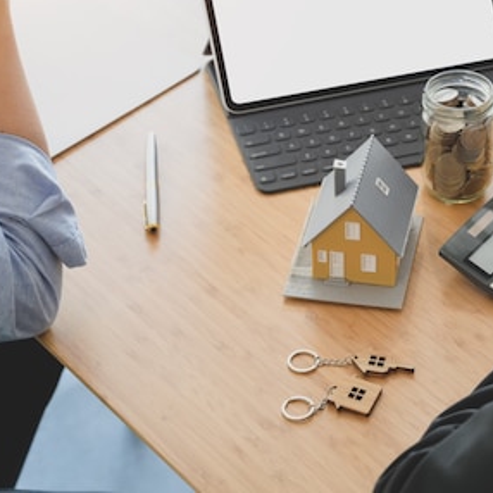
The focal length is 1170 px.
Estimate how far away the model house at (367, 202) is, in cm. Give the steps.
Edge pixels: (373, 136), (373, 285)
Actual size across the view ≈ 14.0 cm
Size in pixels = 285 − 136 = 149 px
Distance = focal length × actual size / size in pixels = 1170 × 14.0 / 149 = 109.9 cm
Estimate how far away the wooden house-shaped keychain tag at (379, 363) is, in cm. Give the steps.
Edge pixels: (354, 366), (413, 366)
Actual size across the view ≈ 5.3 cm
Size in pixels = 413 − 354 = 59 px
Distance = focal length × actual size / size in pixels = 1170 × 5.3 / 59 = 105.1 cm
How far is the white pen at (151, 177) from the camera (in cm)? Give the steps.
Edge pixels: (152, 132), (151, 233)
Actual size across the view ≈ 10.4 cm
Size in pixels = √((152 − 151)² + (233 − 132)²) = 101 px
Distance = focal length × actual size / size in pixels = 1170 × 10.4 / 101 = 120.5 cm
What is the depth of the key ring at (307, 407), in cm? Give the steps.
Edge pixels: (280, 406), (326, 407)
Actual size across the view ≈ 4.0 cm
Size in pixels = √((326 − 280)² + (407 − 406)²) = 46 px
Distance = focal length × actual size / size in pixels = 1170 × 4.0 / 46 = 101.7 cm
